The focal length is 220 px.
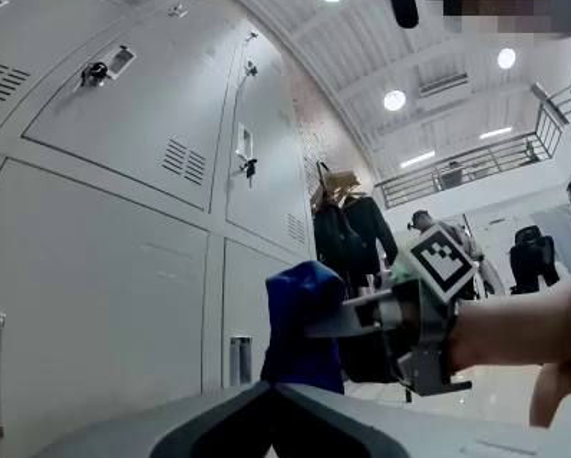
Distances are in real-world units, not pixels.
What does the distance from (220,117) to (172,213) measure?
0.910 ft

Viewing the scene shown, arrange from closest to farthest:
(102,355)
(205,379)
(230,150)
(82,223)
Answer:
(102,355) < (82,223) < (205,379) < (230,150)

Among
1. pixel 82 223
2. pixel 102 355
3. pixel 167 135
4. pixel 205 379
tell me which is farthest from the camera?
pixel 167 135

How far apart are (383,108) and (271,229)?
189.44 inches

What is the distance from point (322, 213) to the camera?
134.2 centimetres

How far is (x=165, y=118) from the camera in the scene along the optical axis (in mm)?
316

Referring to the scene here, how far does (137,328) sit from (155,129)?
279 mm

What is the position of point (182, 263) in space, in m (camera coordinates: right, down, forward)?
(-0.128, 0.039, 0.250)

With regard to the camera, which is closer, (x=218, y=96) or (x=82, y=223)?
(x=82, y=223)

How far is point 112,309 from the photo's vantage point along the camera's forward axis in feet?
0.535

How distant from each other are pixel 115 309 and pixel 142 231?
0.094 m

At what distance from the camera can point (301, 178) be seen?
0.669 m

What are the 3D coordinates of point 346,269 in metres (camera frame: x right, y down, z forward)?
(0.357, 0.225, 1.227)

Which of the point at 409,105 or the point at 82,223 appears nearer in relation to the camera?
the point at 82,223

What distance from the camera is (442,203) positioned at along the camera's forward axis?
3.778 m

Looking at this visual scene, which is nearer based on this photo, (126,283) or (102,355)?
(102,355)

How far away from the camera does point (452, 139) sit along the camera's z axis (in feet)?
13.451

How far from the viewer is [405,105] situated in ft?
13.032

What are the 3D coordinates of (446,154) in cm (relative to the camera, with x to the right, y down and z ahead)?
(352.6, -179.3, 429.2)

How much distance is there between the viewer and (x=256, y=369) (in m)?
0.271

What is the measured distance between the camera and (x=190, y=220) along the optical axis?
0.285 m

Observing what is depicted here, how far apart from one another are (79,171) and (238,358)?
0.304 m

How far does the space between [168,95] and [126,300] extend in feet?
1.153
